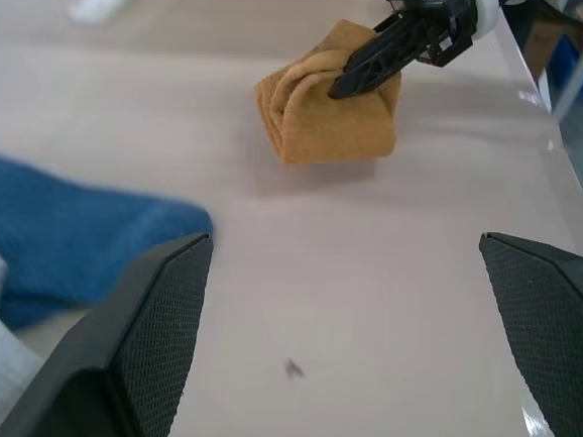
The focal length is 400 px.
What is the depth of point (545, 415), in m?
0.075
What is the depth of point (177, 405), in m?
0.077
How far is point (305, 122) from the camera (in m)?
0.245
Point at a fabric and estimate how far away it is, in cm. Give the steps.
Location: (313, 128)
Endpoints: (323, 40), (336, 161)
Apparent size = sqrt((336 - 323)^2 + (161 - 40)^2) = 122 px
Real size: about 7.7 cm
Depth = focal length * real size / apparent size = 400 * 7.7 / 122 = 25.2 cm
